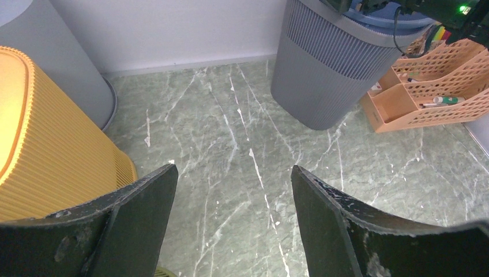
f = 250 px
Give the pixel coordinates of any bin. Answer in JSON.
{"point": [328, 75]}
